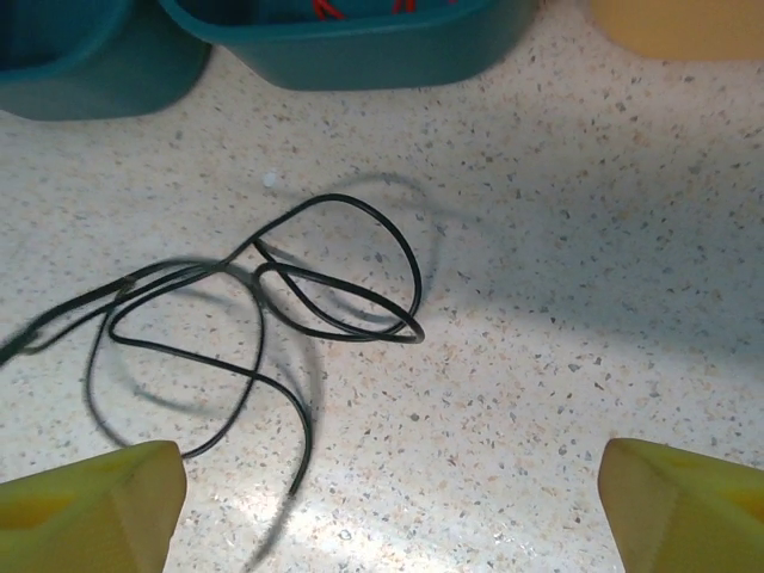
<question>Which gripper-frame move puts the fingers right at the teal bin near (x=78, y=59)?
[A] 0.129 m to the right, then 0.074 m down, then 0.146 m forward
[B] 0.129 m to the right, then 0.074 m up, then 0.146 m forward
[C] 0.129 m to the left, then 0.074 m down, then 0.146 m forward
[D] 0.129 m to the left, then 0.074 m up, then 0.146 m forward</question>
<answer>D</answer>
